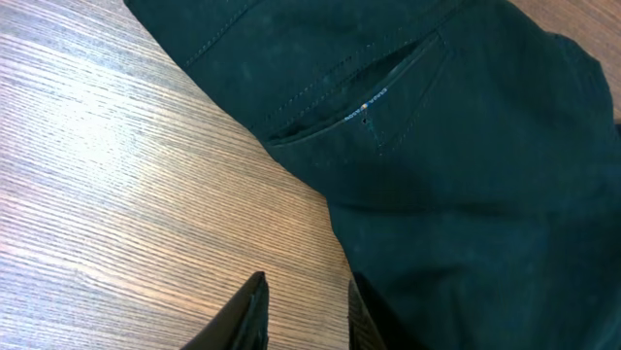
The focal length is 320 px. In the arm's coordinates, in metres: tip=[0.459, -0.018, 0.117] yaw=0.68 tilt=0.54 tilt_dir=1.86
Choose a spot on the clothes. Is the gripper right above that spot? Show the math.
Clothes: pixel (438, 146)
Going straight down, the gripper lands at: (268, 230)
Offset right in the image ≈ 0.082 m
Offset up in the image ≈ 0.052 m
Image right, in the arm's axes = (cos(yaw), sin(yaw)) = (cos(0.68), sin(0.68)) = (0.778, 0.629)
Image up, in the arm's axes = (-sin(yaw), cos(yaw)) = (-0.629, 0.778)
Move = offset right × image right + offset up × image up = 0.082 × (0.778, 0.629) + 0.052 × (-0.629, 0.778) = (0.031, 0.092) m
Goal = tip + move = (0.459, -0.018) + (0.031, 0.092) = (0.490, 0.074) m
Distance to move = √(0.031² + 0.092²) = 0.097 m
Lined up (within 0.02 m)? 0.097 ≥ 0.02, so no
